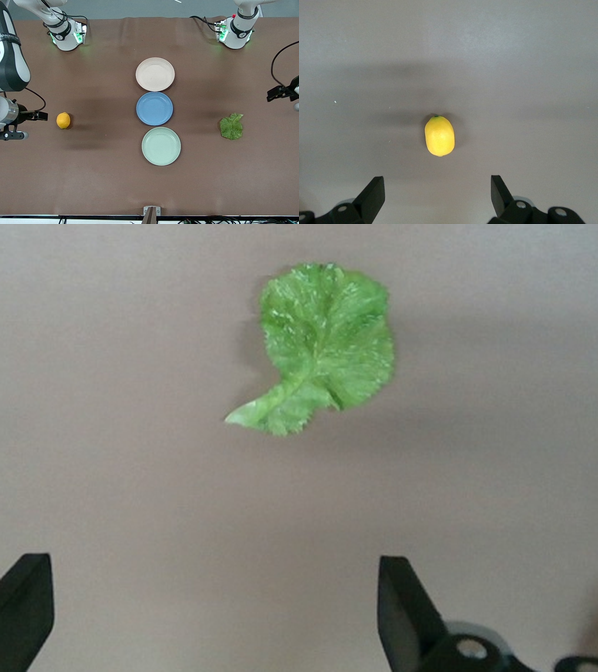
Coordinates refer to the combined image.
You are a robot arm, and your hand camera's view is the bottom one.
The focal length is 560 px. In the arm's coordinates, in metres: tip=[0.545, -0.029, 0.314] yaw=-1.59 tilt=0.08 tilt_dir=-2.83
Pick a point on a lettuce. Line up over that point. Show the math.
Lettuce: pixel (328, 341)
Where the gripper would land: (228, 390)
Error right in the picture ≈ 0.085 m
Error up in the picture ≈ 0.042 m
Picture right, in the arm's axes = (cos(yaw), sin(yaw)) = (cos(-1.59), sin(-1.59)) = (-0.019, -1.000)
Picture up, in the arm's axes = (-sin(yaw), cos(yaw)) = (1.000, -0.019)
Move = error right × picture right + error up × picture up = 0.085 × (-0.019, -1.000) + 0.042 × (1.000, -0.019) = (0.040, -0.086) m
New position = tip + move = (0.545, -0.029) + (0.040, -0.086) = (0.585, -0.115) m
Length of the move = √(0.040² + (-0.086)²) = 0.095 m
Already lined up (within 0.02 m)? 0.095 ≥ 0.02, so no
